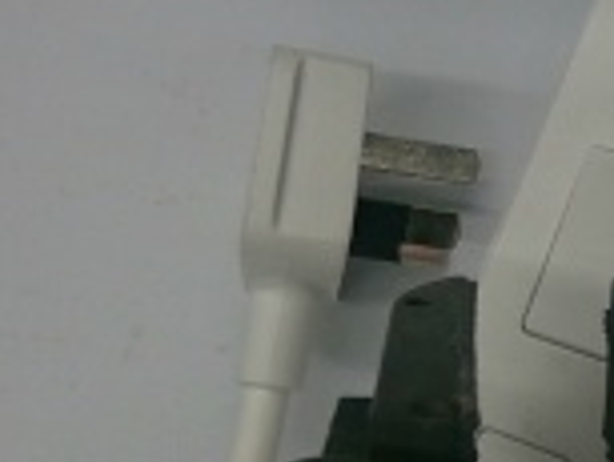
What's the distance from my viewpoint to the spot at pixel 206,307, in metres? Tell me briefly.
Somewhere near 0.168 metres.
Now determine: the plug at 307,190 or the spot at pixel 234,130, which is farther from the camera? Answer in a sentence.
The spot at pixel 234,130 sits farther back.
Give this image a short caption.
White power plug near a gripper
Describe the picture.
A white power plug with metal prongs and a white cord lies on a pale grey surface, next to a white device with dark gripper-like parts.
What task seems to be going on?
Possibly reaching for a power plug
